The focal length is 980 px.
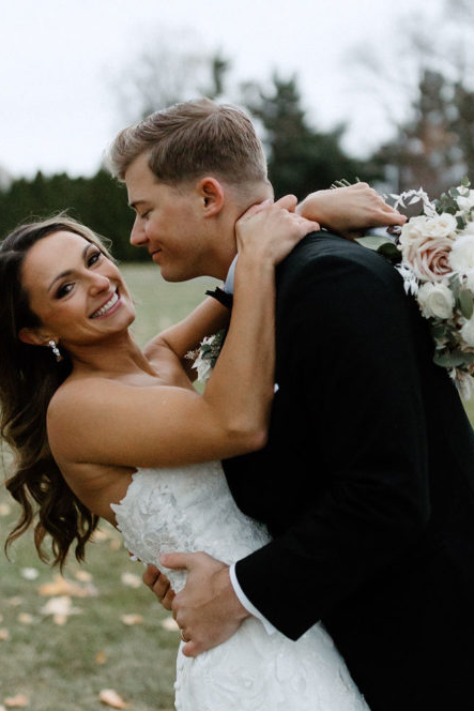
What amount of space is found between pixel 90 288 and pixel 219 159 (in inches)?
23.0

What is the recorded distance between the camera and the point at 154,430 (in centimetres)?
240

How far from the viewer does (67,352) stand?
2.95m

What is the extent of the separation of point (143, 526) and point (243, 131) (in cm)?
105

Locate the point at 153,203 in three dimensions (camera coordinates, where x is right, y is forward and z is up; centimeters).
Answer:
(-21, 247, 38)

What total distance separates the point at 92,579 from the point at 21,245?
4396 millimetres

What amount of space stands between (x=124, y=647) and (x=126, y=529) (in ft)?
10.9

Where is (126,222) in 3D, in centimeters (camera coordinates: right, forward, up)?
(-430, 3815, 520)

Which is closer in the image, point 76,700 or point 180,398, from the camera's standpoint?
point 180,398

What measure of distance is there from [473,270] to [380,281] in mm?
219

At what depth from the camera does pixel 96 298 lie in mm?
2757

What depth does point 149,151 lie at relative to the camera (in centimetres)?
245

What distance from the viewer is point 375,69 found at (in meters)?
47.2

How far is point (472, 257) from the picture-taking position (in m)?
2.18

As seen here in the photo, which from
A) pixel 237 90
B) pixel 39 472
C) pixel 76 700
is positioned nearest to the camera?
pixel 39 472

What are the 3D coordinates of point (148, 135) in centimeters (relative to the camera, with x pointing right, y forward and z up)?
(-22, 244, 55)

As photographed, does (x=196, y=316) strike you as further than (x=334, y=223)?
Yes

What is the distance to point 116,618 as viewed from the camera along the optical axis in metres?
6.15

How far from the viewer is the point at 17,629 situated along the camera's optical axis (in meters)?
6.04

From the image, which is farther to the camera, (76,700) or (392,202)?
(76,700)

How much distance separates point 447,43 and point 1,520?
1676 inches

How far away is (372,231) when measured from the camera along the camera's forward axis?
2558 mm

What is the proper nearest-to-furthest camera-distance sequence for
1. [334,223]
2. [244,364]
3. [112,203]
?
[244,364], [334,223], [112,203]
